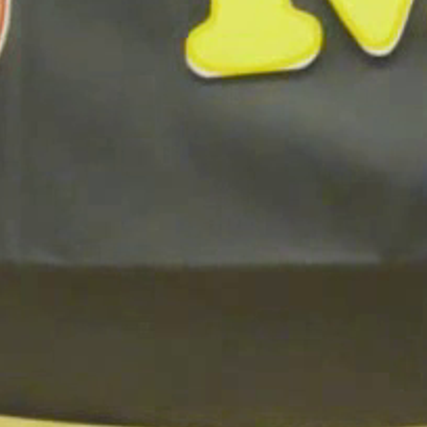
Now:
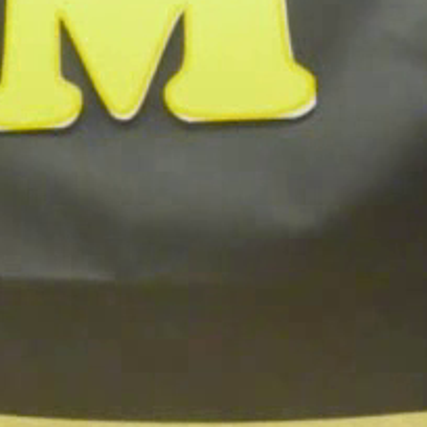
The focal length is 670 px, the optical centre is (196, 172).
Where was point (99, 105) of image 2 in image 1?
[346, 38]
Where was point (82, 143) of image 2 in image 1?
[327, 88]
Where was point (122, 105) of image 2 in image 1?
[377, 37]
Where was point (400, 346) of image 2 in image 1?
out of view
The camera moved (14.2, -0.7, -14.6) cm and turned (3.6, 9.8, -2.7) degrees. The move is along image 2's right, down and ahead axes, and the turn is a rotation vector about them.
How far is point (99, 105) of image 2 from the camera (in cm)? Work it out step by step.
Same point in image 1: (346, 38)
Lens distortion: too large to triangulate
Depth: about 71.1 cm
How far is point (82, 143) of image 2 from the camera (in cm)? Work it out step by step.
Same point in image 1: (327, 88)
Lens distortion: too large to triangulate
Depth: about 70.5 cm
